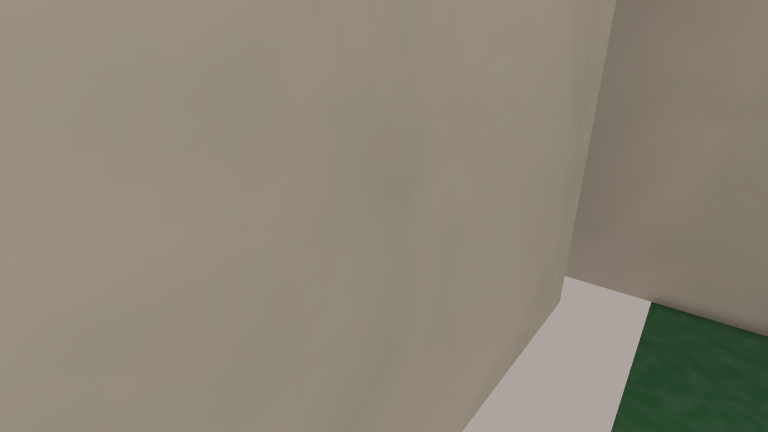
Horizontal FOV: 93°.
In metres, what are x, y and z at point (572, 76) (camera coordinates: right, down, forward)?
(0.355, -0.263, 0.683)

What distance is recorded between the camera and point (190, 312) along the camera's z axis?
21.9 cm

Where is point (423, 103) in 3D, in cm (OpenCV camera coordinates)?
(3.8, -10.9, 35.0)

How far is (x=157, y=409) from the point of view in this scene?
217 mm

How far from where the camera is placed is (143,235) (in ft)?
0.626

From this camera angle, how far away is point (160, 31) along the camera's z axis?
0.581ft

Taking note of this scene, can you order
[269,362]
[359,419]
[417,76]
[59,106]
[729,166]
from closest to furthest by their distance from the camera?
[59,106], [269,362], [417,76], [359,419], [729,166]

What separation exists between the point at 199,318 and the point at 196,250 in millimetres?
45

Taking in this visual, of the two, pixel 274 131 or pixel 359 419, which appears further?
pixel 359 419

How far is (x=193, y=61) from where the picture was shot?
191 mm

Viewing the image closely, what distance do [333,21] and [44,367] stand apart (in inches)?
10.02

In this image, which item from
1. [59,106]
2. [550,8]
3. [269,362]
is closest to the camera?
[59,106]

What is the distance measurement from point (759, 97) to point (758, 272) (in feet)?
1.370

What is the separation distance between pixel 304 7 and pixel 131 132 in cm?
13.0

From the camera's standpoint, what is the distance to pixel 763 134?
82.7 cm

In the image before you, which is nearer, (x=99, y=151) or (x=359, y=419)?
(x=99, y=151)

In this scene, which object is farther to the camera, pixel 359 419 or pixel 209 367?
pixel 359 419

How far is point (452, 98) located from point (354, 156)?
6.07 inches

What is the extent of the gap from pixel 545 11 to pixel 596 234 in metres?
0.798

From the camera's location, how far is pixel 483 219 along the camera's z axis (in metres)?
0.516

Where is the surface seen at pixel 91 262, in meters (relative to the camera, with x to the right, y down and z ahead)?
(-0.142, 0.023, 0.176)

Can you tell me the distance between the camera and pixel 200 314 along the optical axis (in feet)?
0.736

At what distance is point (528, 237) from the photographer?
69.3cm
